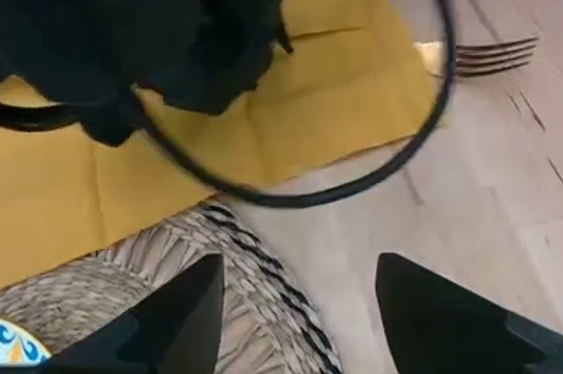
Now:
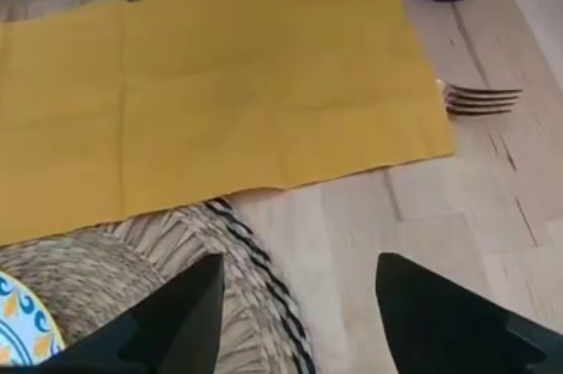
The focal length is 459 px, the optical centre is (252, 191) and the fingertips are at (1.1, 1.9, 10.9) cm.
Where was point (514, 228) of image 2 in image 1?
[551, 194]
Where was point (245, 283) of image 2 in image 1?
[258, 297]
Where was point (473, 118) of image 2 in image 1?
[487, 78]
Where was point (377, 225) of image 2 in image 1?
[396, 213]
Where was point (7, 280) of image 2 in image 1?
[8, 327]
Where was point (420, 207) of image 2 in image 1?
[440, 186]
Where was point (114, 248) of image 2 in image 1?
[116, 276]
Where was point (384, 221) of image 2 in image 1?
[403, 207]
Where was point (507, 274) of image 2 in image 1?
[550, 248]
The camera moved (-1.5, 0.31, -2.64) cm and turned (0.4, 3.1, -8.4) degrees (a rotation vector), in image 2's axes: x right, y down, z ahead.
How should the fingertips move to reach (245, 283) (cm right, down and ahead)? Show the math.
In image 1: (258, 297)
Lens distortion: small
Without the rotation = (258, 297) rotated by (-0.4, -3.1, 8.4) degrees = (217, 298)
Disparity in x = 217 - 245 = -28 px
Pixels from centre = 217 - 252 = -35 px
Depth = (focal length × move right - pixels from centre × move ahead) / disparity = (459 × (-1.5) - (-35) × (-2.64)) / (-28) = (-688.5 - 92.4) / (-28) = -780.9 / (-28) = 27.9 cm
Right of the camera = (x - centre x) × depth / focal length = (245 - 252) × 27.9 / 459 = -0.4 cm
Down from the camera = (y - centre y) × depth / focal length = (283 - 191) × 27.9 / 459 = 5.6 cm
Offset = (right, down, depth) - fingertips = (-0.4, 5.6, 27.9) - (1.1, 1.9, 10.9) = (-1.5, 3.7, 17.0) cm
Between the fingers? no
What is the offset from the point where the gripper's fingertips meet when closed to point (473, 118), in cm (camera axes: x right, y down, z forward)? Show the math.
In image 1: (487, 78)
Lens distortion: small
Without the rotation = (487, 78) rotated by (-0.4, -3.1, 8.4) degrees = (469, 117)
Disparity in x = 469 - 473 = -4 px, too small to triangulate
Depth by eye ≈ 31.4 cm
Right of the camera = (x - centre x) × depth / focal length = (473 - 252) × 31.4 / 459 = 15.1 cm
Down from the camera = (y - centre y) × depth / focal length = (118 - 191) × 31.4 / 459 = -5.0 cm
Offset = (right, down, depth) - fingertips = (15.1, -5.0, 31.4) - (1.1, 1.9, 10.9) = (14.0, -6.9, 20.5) cm
Between the fingers? no
